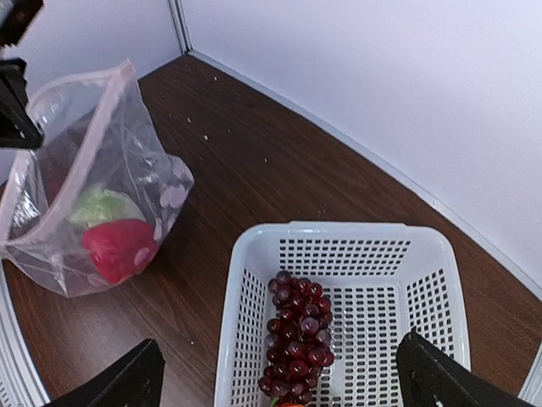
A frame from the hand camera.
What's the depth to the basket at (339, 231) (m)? 0.320 metres
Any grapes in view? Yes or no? yes
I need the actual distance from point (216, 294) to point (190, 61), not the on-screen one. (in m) 0.648 metres
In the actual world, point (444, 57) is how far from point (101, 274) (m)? 0.525 metres
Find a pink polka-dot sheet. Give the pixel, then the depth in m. I can't answer that: there isn't a pink polka-dot sheet in the photo.
